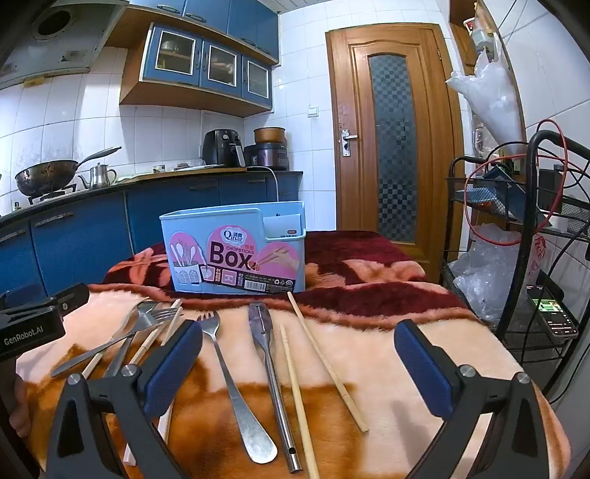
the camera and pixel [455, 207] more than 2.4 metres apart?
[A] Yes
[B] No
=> [B] No
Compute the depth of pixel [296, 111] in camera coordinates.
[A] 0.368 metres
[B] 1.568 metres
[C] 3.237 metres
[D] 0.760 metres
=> [B] 1.568 metres
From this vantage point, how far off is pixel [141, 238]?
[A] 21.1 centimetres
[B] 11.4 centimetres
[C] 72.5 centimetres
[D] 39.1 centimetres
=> [C] 72.5 centimetres
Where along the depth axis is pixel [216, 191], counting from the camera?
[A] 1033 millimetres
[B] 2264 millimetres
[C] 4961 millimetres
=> [A] 1033 millimetres
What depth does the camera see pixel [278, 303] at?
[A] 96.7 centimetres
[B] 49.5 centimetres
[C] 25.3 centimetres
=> [C] 25.3 centimetres
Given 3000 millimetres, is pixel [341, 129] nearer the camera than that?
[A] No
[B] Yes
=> [B] Yes
